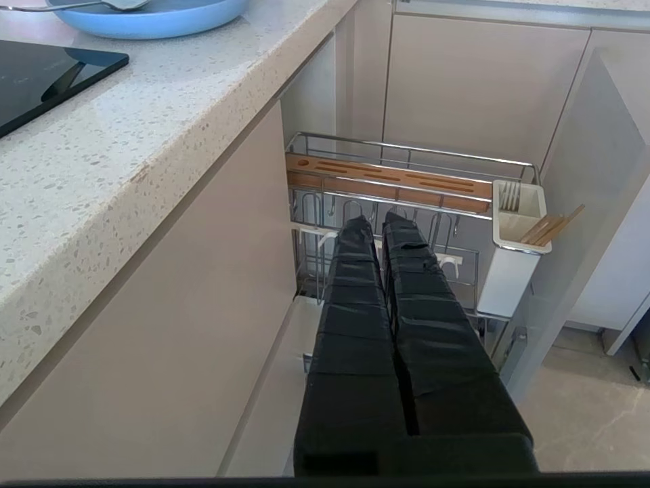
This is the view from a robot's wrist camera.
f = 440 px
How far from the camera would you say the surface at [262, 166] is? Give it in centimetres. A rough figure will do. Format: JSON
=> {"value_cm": 47}
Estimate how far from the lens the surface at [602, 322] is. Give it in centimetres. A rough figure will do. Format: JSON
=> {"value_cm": 103}
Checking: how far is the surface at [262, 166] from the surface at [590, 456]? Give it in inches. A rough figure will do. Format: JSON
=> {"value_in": 37}
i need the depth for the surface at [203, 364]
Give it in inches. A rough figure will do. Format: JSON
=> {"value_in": 16}
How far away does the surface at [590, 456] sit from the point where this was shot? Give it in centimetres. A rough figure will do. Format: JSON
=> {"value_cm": 91}
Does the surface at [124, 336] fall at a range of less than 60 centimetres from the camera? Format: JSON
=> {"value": true}
